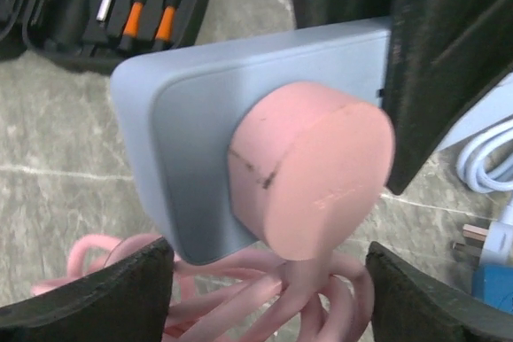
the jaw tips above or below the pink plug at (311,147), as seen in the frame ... below
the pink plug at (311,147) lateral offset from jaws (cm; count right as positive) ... 1
